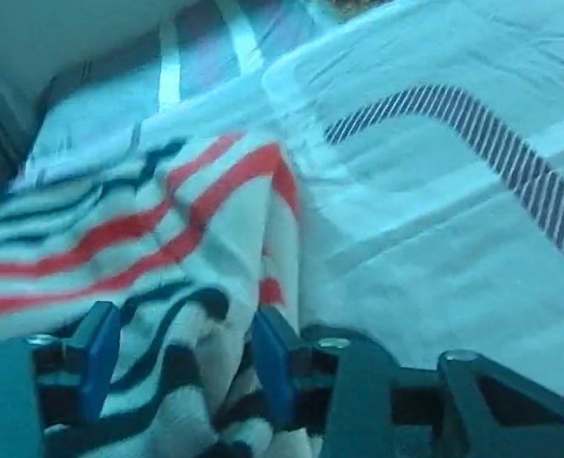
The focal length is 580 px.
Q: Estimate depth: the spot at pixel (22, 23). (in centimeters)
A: About 167.5 cm
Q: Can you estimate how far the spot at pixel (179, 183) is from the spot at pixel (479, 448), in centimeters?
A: About 25.2 cm
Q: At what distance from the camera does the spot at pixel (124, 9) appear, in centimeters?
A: About 172.8 cm
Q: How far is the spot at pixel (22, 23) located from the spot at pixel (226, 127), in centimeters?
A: About 160.1 cm
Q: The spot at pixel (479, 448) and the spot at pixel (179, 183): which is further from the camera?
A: The spot at pixel (179, 183)
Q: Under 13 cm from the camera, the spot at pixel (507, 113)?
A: Nope
